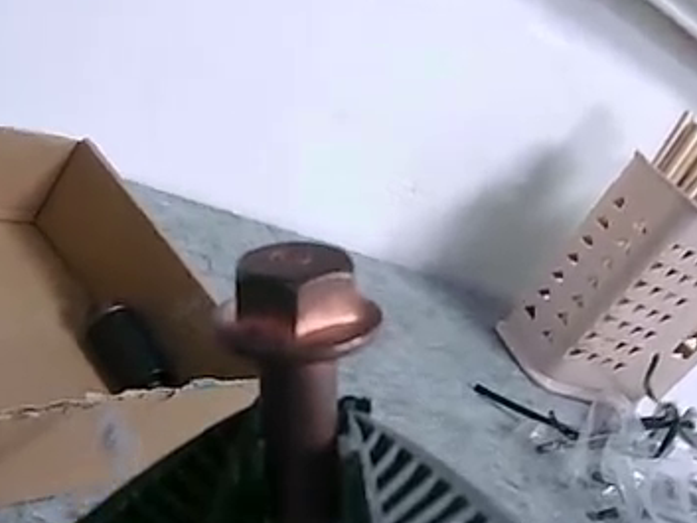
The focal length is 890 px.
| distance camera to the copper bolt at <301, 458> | 5.0 in |
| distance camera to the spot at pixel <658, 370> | 25.1 in |
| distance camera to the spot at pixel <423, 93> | 22.4 in |
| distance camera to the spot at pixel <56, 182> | 15.8 in |
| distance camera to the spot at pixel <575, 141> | 25.8 in |
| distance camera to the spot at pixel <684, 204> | 21.7 in |
